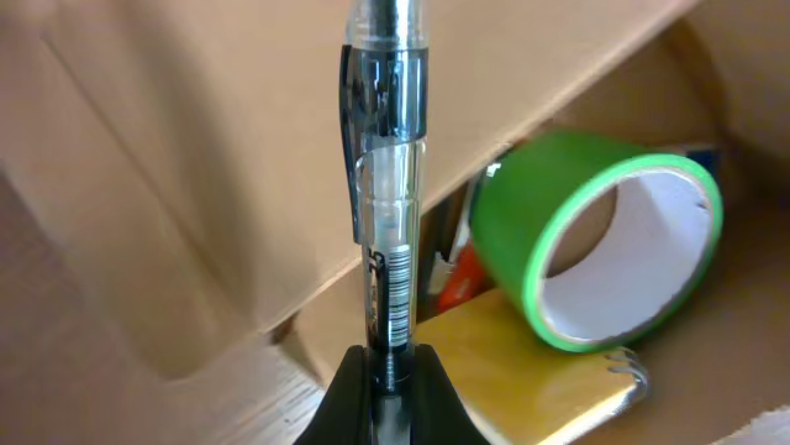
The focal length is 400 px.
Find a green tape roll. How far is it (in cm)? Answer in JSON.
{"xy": [594, 307], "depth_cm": 19.1}
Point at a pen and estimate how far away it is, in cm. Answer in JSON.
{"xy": [385, 48], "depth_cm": 5.9}
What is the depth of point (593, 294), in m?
0.199
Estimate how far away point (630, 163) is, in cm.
14.4
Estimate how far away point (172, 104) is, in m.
0.127
